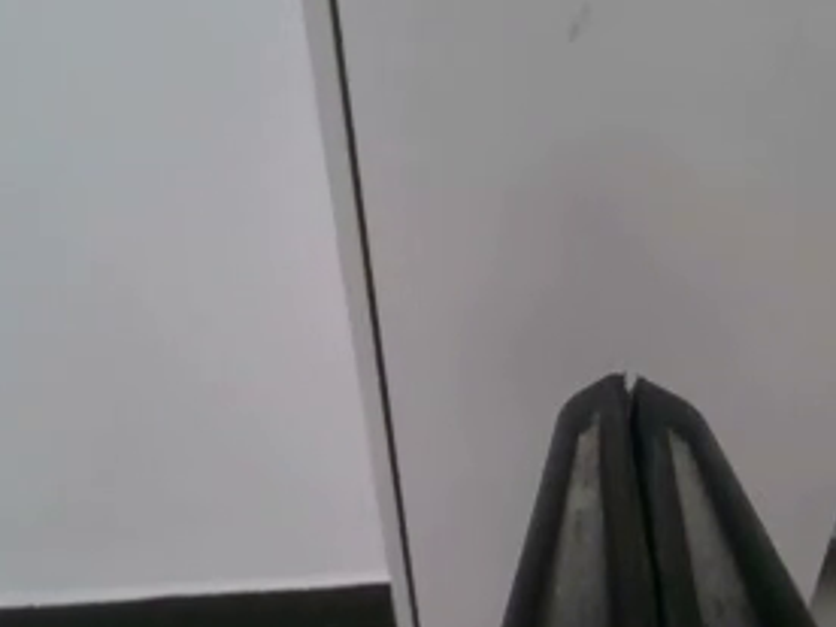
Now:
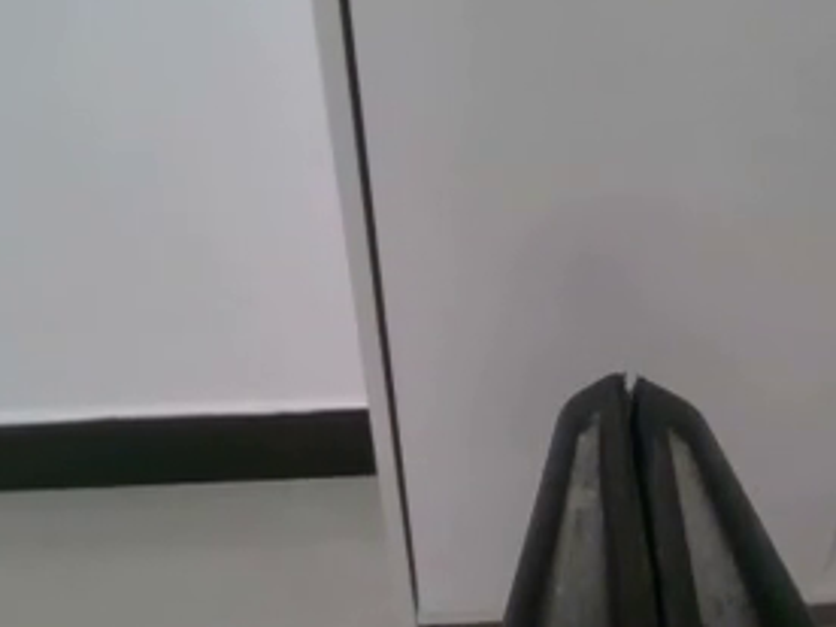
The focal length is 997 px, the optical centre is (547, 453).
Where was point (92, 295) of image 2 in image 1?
[164, 510]
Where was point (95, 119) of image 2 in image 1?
[173, 394]
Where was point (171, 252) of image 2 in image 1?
[230, 479]
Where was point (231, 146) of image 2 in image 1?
[282, 408]
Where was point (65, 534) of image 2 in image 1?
out of view
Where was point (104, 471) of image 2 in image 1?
out of view
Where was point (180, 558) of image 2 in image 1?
out of view
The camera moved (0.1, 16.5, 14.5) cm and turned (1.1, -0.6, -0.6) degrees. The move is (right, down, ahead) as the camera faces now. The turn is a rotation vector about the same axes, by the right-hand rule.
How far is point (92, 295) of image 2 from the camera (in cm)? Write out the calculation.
In image 1: (164, 510)
Lens distortion: small
Without the rotation = (164, 510) rotated by (-1.1, 0.6, 0.6) degrees = (175, 525)
Parallax in y = 525 - 295 = 230 px
Pixels from centre = 525 - 453 = 72 px
Depth = (focal length * move down - pixels from centre * move ahead) / parallax = (997 * 16.5 - 72 * 14.5) / 230 = (16450.5 - 1044) / 230 = 15406.5 / 230 = 67.0 cm
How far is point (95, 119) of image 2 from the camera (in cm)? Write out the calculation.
In image 1: (173, 394)
Lens distortion: small
Without the rotation = (173, 394) rotated by (-1.1, 0.6, 0.6) degrees = (186, 410)
Parallax in y = 410 - 119 = 291 px
Pixels from centre = 410 - 453 = -43 px
Depth = (focal length * move down - pixels from centre * move ahead) / parallax = (997 * 16.5 - (-43) * 14.5) / 291 = (16450.5 - (-623.5)) / 291 = 17074 / 291 = 58.7 cm
